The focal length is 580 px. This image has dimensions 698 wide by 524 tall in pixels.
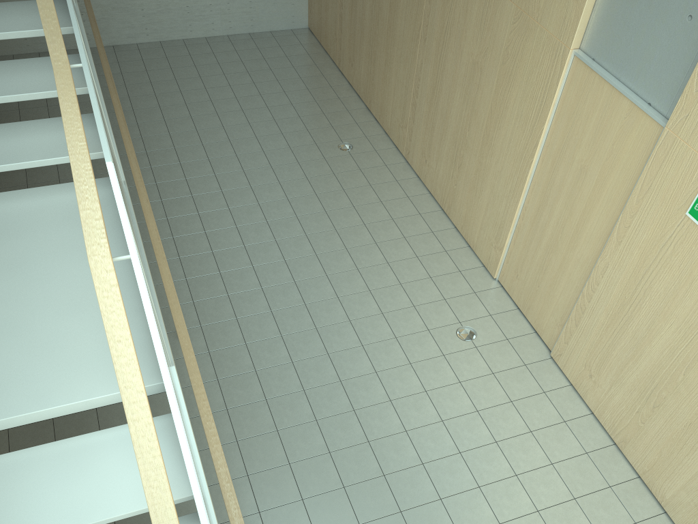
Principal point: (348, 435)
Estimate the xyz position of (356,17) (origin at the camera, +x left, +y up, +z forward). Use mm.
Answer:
(-96, 5114, 7090)

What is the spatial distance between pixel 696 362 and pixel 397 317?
249 cm

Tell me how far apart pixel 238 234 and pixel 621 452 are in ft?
13.6

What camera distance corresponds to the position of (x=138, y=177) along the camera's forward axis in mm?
4902

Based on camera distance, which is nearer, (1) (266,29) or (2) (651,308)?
(2) (651,308)

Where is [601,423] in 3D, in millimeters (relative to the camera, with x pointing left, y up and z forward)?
(-2072, 100, 4751)

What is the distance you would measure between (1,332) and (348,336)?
2890 millimetres

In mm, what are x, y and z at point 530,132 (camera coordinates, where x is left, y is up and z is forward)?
(-1459, 2429, 4650)

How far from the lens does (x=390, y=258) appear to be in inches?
229

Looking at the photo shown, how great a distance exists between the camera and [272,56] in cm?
814

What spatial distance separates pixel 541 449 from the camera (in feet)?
15.1

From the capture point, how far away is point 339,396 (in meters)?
4.78

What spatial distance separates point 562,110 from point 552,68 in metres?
0.29

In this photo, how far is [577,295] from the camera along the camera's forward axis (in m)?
4.67

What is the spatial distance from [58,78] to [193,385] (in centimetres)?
170

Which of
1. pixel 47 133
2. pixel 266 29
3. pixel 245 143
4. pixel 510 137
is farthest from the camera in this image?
pixel 266 29

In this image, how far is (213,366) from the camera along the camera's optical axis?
4881 millimetres

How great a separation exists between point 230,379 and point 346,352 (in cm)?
103

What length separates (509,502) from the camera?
4.31 metres

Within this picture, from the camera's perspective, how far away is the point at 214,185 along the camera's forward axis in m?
6.34

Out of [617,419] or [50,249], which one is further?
[617,419]

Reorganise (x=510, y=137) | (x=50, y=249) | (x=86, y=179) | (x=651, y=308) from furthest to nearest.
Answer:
(x=510, y=137), (x=651, y=308), (x=50, y=249), (x=86, y=179)

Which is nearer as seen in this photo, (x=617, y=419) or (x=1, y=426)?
(x=1, y=426)
